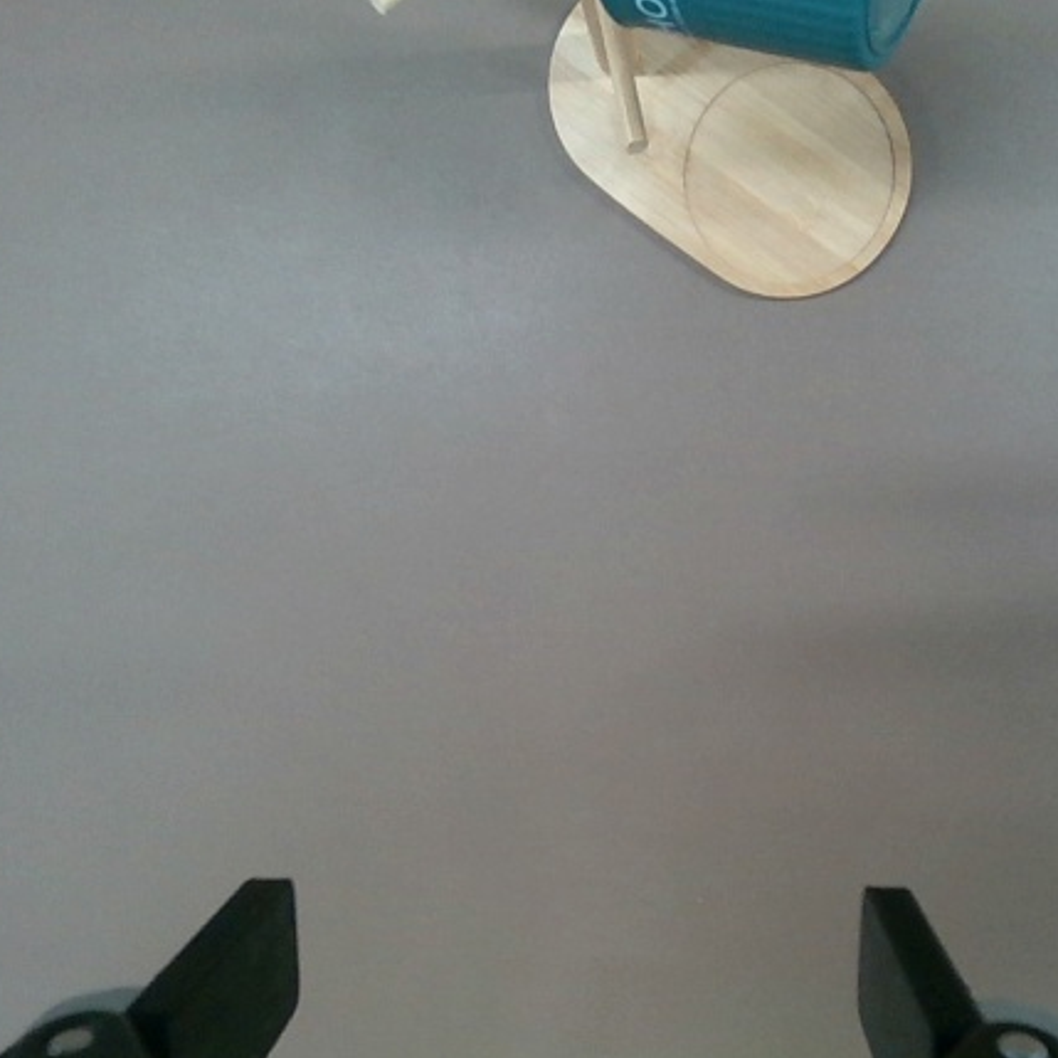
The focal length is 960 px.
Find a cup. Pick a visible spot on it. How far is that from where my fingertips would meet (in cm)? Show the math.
Where the fingertips would meet: at (581, 941), depth ≈ 16.4 cm
Cup: at (780, 16), depth ≈ 29.8 cm
Forward = object depth − fingertip depth = 29.8 − 16.4 = 13.4 cm
Right of the fingertips ≈ 5.4 cm
Down from the fingertips ≈ -24.0 cm
Total distance = √(forward² + right² + down²) = √(13.4² + 5.4² + (-24.0)²) = 28.0 cm
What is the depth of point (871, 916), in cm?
14.8
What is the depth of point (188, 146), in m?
0.56
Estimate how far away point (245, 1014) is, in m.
0.13
